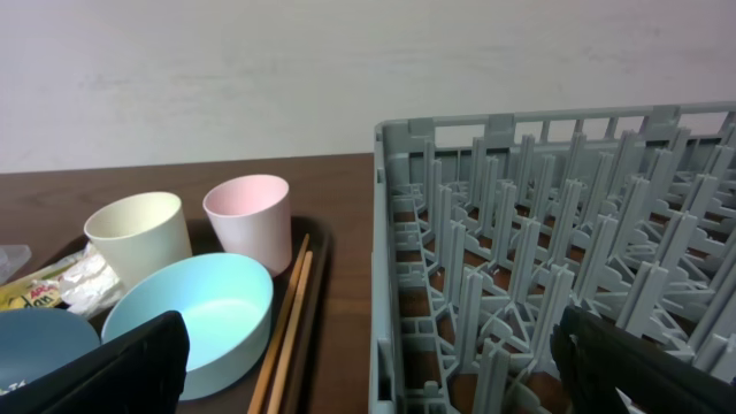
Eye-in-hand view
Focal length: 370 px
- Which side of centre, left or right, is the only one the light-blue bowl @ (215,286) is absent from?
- Right.
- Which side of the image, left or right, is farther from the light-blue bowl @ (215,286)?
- Right.
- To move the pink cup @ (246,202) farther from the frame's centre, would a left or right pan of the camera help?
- Right.
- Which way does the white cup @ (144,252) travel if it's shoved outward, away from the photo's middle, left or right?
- Left.
